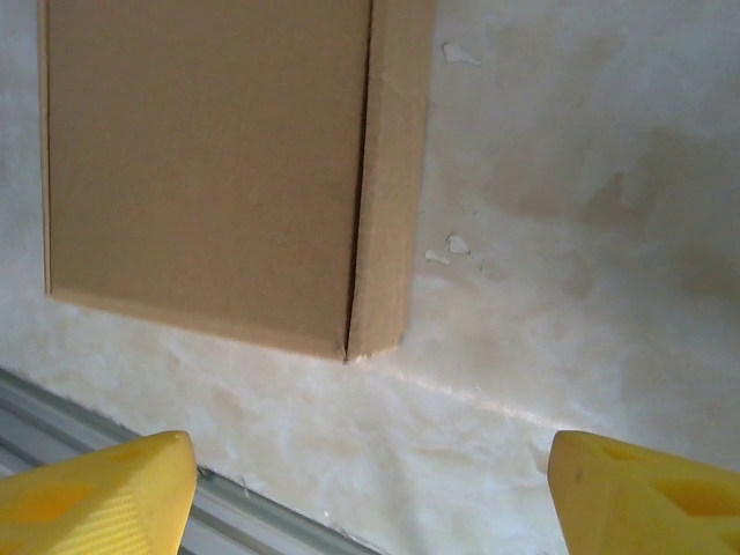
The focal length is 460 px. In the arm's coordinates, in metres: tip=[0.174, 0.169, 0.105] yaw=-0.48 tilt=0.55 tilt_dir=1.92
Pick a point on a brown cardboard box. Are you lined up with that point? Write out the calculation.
Brown cardboard box: at (232, 149)
Spot straight below the gripper: (469, 350)
Gap right in the image ≈ -0.068 m
Gap up in the image ≈ 0.074 m
Image right, in the arm's axes = (cos(yaw), sin(yaw)) = (cos(-0.48), sin(-0.48)) = (0.887, -0.462)
Image up, in the arm's axes = (-sin(yaw), cos(yaw)) = (0.462, 0.887)
Move = gap right * image right + gap up * image up = -0.068 * (0.887, -0.462) + 0.074 * (0.462, 0.887) = (-0.026, 0.097) m
Goal = tip + move = (0.174, 0.169) + (-0.026, 0.097) = (0.148, 0.266) m
Length of the move = sqrt((-0.026)^2 + 0.097^2) = 0.100 m
Lined up (within 0.02 m)? 0.100 >= 0.02, so no
